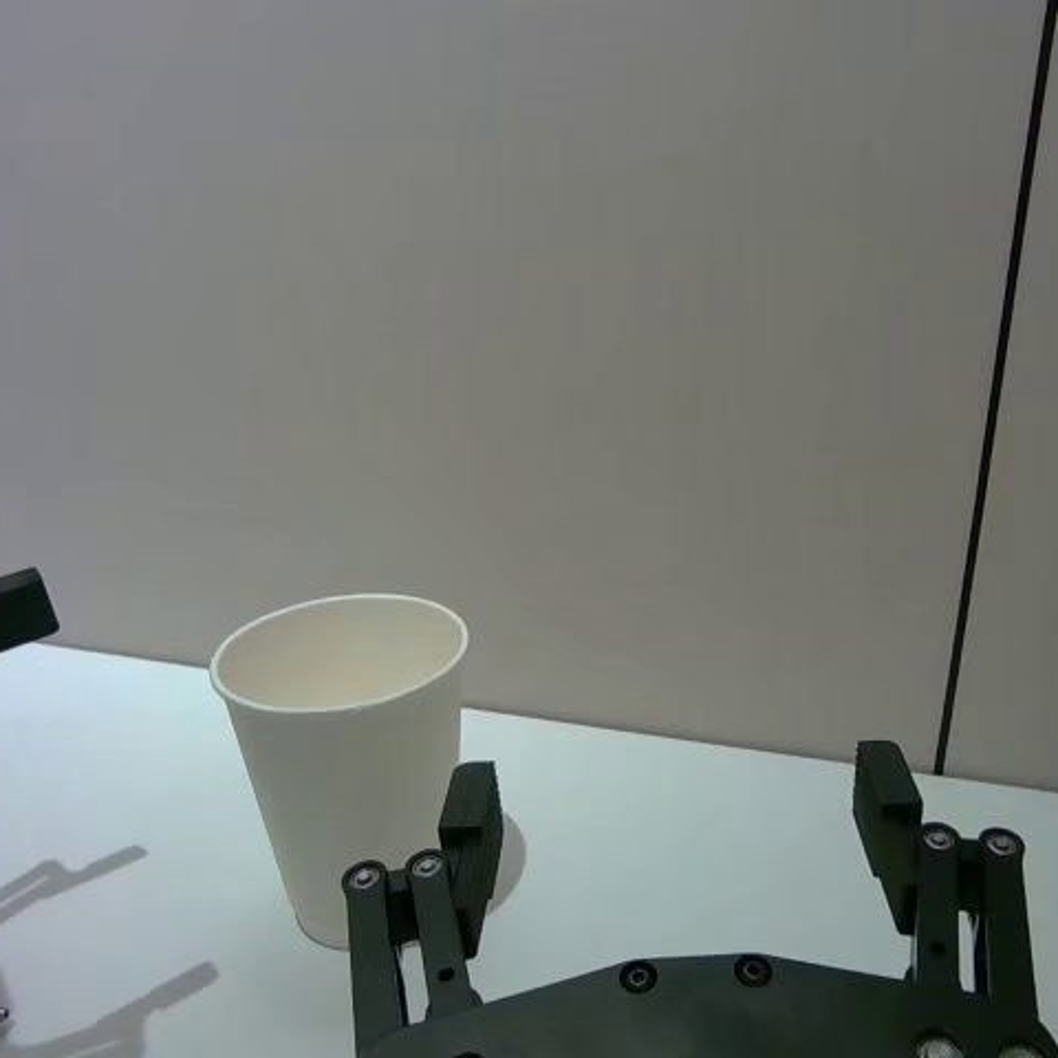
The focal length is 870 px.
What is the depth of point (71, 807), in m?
0.397
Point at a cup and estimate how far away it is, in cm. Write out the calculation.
Location: (340, 803)
Edge pixels: (257, 797), (459, 726)
Size in the image = √((459 − 257)² + (797 − 726)²) = 214 px
True size ≈ 7.2 cm
Distance from the camera = focal length × true size / size in the image = 870 × 7.2 / 214 = 29.3 cm
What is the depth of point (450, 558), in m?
0.465
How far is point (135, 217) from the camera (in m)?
0.427
